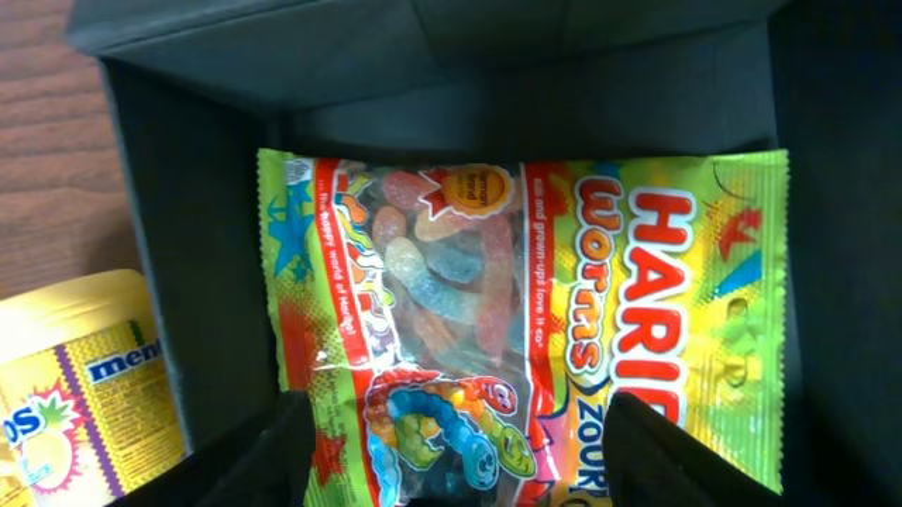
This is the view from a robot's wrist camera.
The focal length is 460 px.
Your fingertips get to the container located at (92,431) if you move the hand 12.1 centimeters left, 4.7 centimeters down and 3.8 centimeters forward.
